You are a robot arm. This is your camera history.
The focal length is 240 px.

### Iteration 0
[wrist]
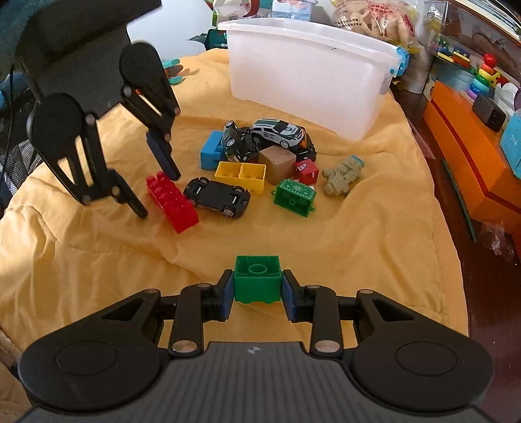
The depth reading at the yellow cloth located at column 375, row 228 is 215mm.
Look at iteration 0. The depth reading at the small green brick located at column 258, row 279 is 128mm.
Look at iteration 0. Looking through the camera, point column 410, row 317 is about 65mm away.

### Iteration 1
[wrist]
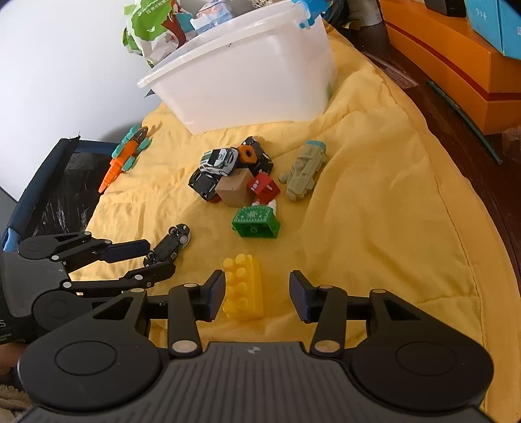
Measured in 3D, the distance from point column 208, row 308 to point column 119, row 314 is 36mm.
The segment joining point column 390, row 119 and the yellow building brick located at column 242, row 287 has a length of 211mm.

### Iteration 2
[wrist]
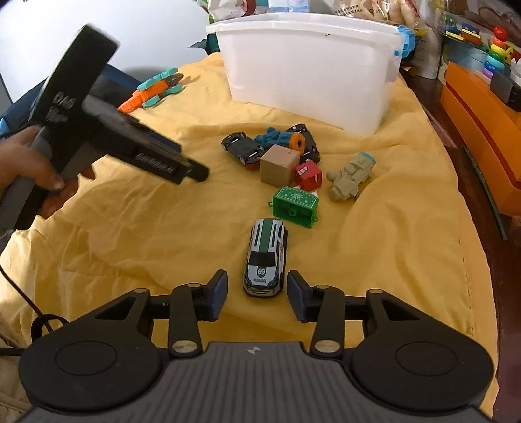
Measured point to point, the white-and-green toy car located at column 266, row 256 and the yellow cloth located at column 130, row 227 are 143mm apart.
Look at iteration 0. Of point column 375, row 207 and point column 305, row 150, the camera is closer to point column 375, row 207.
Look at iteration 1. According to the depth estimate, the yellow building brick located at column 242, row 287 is 171mm from the camera.
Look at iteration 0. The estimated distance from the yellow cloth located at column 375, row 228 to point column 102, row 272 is 255mm.
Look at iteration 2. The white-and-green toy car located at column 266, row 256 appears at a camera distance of 167mm.
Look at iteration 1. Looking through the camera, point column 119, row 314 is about 74mm away.
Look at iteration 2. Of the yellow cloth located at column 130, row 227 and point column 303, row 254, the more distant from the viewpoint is the yellow cloth located at column 130, row 227.
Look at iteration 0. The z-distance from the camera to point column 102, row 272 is 180mm.
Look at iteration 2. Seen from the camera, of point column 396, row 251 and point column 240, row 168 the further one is point column 240, row 168.
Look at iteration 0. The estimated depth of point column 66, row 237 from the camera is 195mm.
